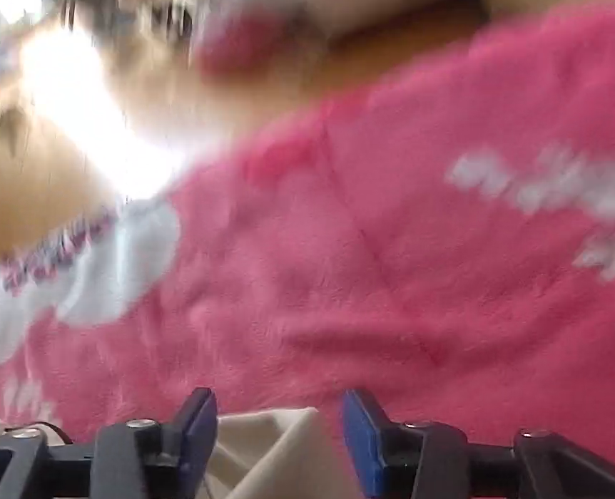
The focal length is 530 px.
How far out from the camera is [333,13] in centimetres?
124.4

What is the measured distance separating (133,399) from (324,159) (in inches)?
7.03

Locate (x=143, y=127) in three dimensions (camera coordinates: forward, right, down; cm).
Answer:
(141.9, -45.4, -34.3)

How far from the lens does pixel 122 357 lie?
27.6 cm

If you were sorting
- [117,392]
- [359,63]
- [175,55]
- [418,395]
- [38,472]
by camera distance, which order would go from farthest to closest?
[175,55] → [359,63] → [117,392] → [418,395] → [38,472]

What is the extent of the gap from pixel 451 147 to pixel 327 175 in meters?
0.07

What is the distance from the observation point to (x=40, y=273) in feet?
1.11

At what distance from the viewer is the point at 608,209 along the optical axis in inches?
9.53

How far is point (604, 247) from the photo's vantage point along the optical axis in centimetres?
23.1

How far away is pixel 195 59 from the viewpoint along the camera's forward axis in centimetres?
142.0

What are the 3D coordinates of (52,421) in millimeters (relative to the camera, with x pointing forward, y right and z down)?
(261, -141, 95)

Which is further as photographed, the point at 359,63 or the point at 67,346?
the point at 359,63

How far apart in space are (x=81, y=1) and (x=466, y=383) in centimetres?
185.8

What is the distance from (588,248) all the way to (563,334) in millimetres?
49

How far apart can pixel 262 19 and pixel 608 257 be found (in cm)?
128.5

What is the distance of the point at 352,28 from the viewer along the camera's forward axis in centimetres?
130.6

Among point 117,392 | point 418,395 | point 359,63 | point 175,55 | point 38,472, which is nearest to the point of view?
point 38,472

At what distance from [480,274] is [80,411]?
0.716 ft

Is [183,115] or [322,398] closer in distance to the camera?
[322,398]

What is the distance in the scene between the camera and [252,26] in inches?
52.21

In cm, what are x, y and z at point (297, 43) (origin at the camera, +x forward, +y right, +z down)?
(137.5, -2.2, -55.9)

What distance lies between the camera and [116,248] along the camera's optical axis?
33.0 centimetres
